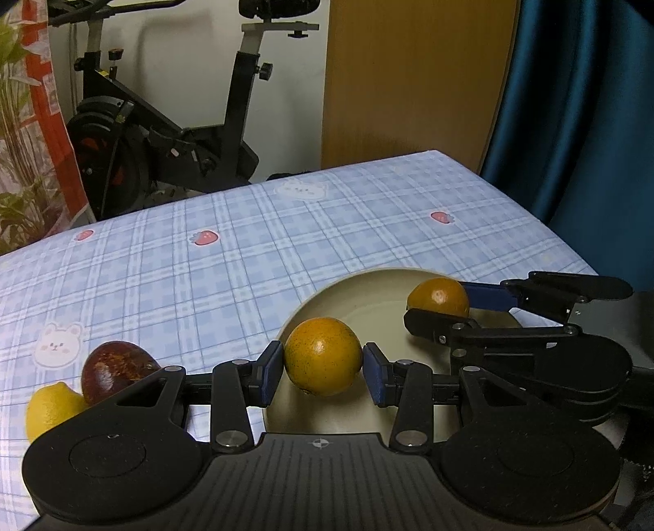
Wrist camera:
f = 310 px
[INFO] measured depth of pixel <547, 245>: 309 millimetres
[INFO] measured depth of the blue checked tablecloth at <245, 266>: 267 millimetres
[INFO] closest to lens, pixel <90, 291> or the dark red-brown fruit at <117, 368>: the dark red-brown fruit at <117, 368>
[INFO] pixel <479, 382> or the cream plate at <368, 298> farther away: the cream plate at <368, 298>
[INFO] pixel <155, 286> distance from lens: 243 millimetres
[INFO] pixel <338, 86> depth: 437 millimetres
